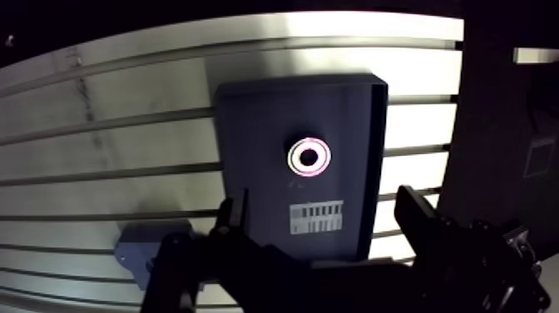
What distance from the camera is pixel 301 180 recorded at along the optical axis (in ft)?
0.91

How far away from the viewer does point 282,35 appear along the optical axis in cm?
22.5

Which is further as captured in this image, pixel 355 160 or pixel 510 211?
pixel 510 211

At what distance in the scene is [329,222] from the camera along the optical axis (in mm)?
301

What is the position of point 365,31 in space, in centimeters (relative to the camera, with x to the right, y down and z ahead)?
(7.6, -9.9, 22.5)

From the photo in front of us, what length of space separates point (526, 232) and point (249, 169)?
87.78 inches

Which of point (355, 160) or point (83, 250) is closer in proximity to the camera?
point (355, 160)

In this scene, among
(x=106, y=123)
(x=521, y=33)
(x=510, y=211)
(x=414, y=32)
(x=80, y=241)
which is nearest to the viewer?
(x=414, y=32)

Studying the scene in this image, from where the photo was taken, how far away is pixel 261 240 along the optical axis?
0.31 meters

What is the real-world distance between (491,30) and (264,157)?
4.616 ft

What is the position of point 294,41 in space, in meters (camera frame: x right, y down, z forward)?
(0.021, -0.091, 0.233)

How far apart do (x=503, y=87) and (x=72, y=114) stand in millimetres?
1664

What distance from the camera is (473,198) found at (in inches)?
59.10

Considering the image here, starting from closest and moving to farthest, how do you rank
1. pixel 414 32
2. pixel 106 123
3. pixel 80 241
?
1. pixel 414 32
2. pixel 106 123
3. pixel 80 241

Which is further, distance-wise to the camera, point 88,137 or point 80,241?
point 80,241

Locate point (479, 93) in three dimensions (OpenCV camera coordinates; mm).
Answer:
(983, -306, 1220)

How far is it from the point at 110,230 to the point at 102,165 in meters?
0.08

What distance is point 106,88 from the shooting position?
23.6 centimetres

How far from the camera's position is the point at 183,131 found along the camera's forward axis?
0.26m

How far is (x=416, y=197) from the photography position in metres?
0.15

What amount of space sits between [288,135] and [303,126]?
0.56 inches

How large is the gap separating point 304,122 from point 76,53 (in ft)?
0.65

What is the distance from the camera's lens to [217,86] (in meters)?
0.23
